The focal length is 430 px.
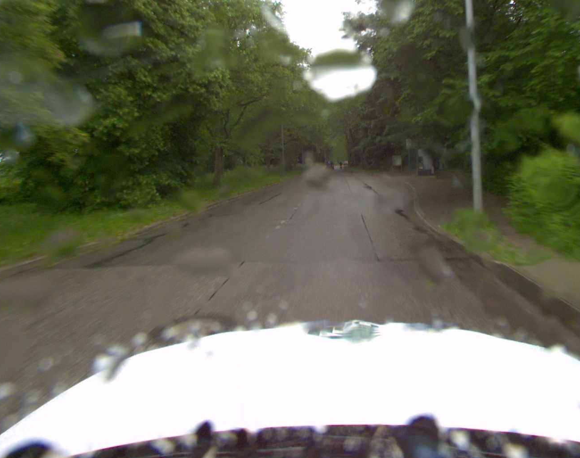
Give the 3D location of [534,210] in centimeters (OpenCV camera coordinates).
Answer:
(437, -31, 733)

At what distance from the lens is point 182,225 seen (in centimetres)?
1235

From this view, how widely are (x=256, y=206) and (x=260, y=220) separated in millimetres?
4382

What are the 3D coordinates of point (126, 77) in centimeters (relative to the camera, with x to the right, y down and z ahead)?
(-598, -555, 1606)

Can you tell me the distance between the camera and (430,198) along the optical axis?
616 inches

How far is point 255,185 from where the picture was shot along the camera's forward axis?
95.1 ft

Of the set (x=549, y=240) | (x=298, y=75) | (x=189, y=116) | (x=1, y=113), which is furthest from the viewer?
(x=298, y=75)

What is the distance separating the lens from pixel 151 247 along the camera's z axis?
30.5 ft

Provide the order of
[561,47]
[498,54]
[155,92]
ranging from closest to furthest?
[561,47], [498,54], [155,92]

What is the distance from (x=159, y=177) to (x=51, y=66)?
25.1 ft

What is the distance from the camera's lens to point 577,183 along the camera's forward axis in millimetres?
5696

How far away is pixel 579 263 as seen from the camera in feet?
17.2

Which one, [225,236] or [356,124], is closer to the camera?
[225,236]

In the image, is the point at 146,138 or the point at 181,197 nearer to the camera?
the point at 146,138

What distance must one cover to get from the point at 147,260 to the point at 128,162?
9.47m

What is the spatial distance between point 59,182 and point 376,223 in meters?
14.2

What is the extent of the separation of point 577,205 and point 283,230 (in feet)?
20.3

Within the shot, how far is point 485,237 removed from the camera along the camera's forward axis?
7302 mm

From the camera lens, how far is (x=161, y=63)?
54.7 ft

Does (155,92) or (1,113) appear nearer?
(1,113)

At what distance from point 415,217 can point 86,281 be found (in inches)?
326

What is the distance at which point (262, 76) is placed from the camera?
24.0 m

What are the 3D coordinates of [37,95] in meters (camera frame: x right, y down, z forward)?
(-5.12, -2.75, 9.17)
